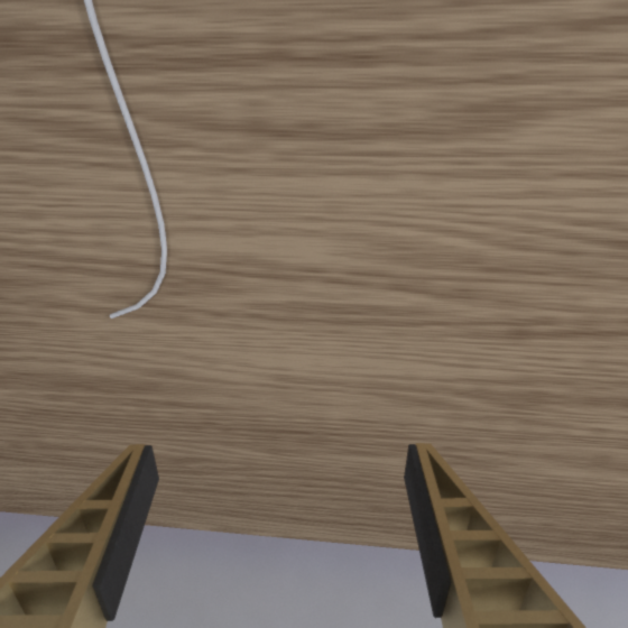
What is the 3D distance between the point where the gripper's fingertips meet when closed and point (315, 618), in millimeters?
481

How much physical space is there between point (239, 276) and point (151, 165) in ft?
0.275

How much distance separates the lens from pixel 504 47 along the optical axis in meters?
0.221

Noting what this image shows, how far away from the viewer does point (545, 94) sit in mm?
231

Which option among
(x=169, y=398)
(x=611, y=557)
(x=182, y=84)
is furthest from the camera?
(x=611, y=557)

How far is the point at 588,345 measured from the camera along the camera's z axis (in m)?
0.324

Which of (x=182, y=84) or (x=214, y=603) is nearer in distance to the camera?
(x=182, y=84)

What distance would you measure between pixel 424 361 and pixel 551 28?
208 mm

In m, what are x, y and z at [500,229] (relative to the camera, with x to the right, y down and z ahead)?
(0.104, -0.047, 0.277)

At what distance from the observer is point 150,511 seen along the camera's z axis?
532mm

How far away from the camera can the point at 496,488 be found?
43.7 cm

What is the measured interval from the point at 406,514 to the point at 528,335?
24.4 cm

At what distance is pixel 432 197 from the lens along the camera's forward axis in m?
0.270

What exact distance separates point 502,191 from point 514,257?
44 millimetres

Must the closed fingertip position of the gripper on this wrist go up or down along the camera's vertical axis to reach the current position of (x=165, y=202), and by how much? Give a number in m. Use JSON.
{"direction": "up", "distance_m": 0.101}

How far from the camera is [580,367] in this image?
13.23 inches

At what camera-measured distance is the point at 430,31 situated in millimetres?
220

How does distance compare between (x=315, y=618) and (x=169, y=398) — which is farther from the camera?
(x=315, y=618)

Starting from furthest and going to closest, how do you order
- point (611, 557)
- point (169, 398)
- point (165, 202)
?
point (611, 557) → point (169, 398) → point (165, 202)

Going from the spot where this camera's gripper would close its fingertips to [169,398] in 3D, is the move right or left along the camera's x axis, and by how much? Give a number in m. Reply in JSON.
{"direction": "left", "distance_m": 0.110}

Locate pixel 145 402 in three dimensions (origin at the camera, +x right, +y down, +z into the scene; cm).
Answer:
(-14.0, 7.3, 41.1)

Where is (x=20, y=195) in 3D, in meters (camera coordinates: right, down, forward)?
(-0.176, -0.071, 0.297)

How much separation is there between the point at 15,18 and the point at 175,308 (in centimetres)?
17.9

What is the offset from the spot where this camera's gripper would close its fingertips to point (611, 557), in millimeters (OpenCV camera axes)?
(303, 206, 369)

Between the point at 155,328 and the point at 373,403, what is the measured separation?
0.566 feet

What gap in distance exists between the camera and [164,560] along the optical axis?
56.3cm
